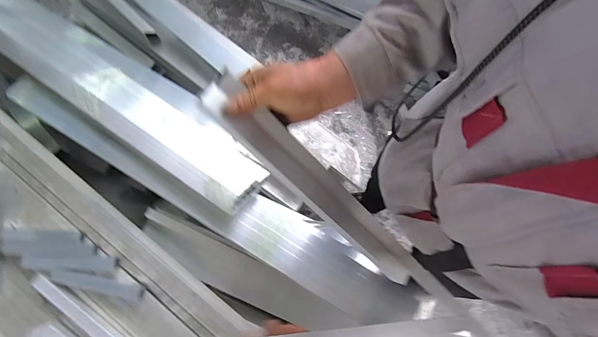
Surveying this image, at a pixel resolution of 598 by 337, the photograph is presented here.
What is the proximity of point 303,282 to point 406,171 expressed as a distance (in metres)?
0.475

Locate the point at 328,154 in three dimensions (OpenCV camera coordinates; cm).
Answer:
(10.2, -4.6, 108.9)

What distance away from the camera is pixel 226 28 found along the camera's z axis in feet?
4.953

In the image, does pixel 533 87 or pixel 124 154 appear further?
pixel 124 154

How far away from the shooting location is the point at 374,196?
1.208 meters

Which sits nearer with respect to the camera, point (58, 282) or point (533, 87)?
point (533, 87)

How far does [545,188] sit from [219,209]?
692mm

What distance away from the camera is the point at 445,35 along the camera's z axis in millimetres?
359

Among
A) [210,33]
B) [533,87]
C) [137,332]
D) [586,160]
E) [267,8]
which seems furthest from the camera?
[267,8]

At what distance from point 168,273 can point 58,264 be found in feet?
0.733

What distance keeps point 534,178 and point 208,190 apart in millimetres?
677

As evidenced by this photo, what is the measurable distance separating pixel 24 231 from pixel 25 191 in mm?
94

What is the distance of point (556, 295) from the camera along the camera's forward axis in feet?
0.706

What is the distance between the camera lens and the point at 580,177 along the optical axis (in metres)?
0.168

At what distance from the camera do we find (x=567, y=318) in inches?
8.22

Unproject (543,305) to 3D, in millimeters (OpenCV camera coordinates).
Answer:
(176, 99, 230)

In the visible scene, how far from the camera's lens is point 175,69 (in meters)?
1.021

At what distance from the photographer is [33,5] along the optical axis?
41.34 inches

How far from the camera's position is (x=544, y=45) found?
7.82 inches

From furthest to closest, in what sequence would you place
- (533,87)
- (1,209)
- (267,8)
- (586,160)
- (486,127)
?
(267,8) → (1,209) → (486,127) → (533,87) → (586,160)

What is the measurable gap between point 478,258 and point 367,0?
1.406 m

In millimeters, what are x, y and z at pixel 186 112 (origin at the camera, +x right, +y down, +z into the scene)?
(-303, -152, 864)

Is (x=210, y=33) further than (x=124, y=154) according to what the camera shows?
Yes
